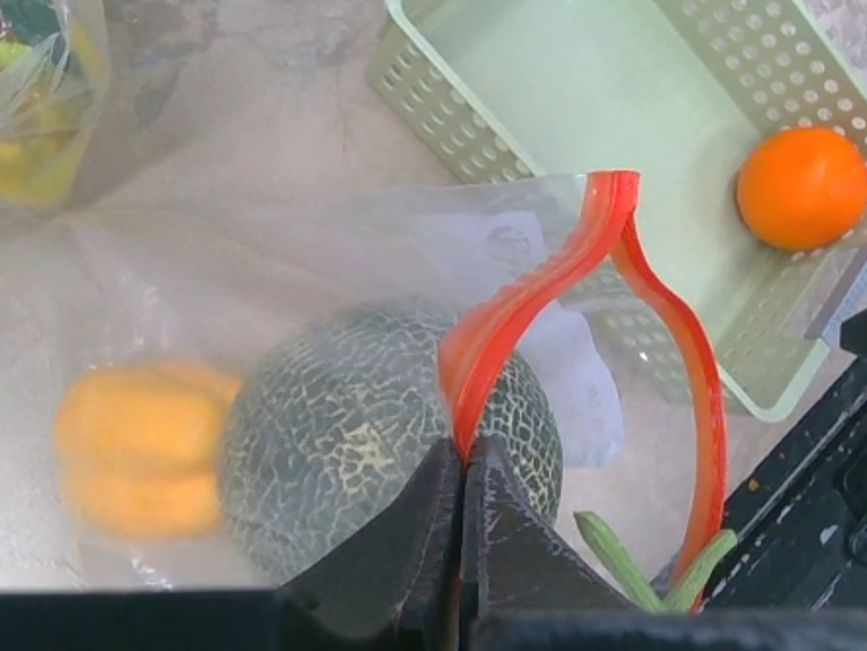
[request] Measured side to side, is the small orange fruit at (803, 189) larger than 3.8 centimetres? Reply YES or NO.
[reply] YES
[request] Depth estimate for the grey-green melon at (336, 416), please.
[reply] 22.3 centimetres.
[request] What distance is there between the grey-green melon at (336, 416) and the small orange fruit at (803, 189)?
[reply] Just about 33.9 centimetres.
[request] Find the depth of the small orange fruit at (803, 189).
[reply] Roughly 45.2 centimetres.
